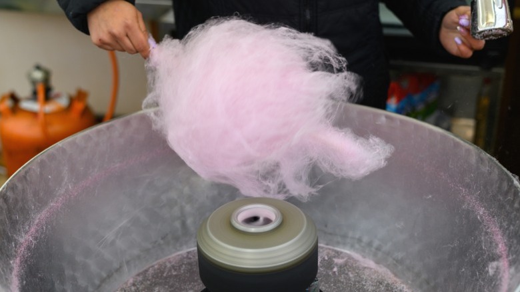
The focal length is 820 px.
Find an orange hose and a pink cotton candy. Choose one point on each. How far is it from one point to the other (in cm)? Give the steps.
Orange hose: at (113, 87), depth ≈ 218.0 cm
Pink cotton candy: at (257, 107), depth ≈ 103.2 cm
Difference across the image ≈ 40.2 cm
Depth difference = 218.0 − 103.2 = 114.8 cm
Total distance = √(difference across the image² + depth difference²) = √(40.2² + 114.8²) = 121.6 cm
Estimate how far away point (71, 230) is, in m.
1.083
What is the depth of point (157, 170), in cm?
117.9
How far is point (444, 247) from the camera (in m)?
1.081
